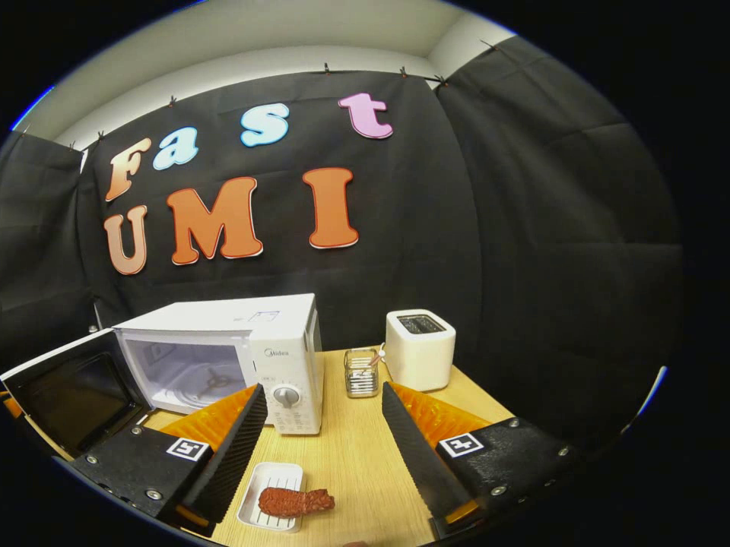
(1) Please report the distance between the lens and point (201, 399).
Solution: 34.1 cm
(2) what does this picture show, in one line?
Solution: A fisheye view from a gripper facing a table with an open microwave, a toaster and a brown food-like item on a white tray, with black curtains behind.
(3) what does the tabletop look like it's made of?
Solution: It looks like light-coloured wood or a wood-grain laminate.
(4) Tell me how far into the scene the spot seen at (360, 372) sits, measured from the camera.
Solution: 48.0 cm
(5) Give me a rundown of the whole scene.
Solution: A two-jaw gripper is over a light wood-look table with a white microwave, its door open, on the left and a white toaster further right. A small clear container sits between the two appliances, and a white tray holding a brown, drumstick-shaped item is in front. Black cloth hangs behind, with large colourful letters spelling "Fast UMI".
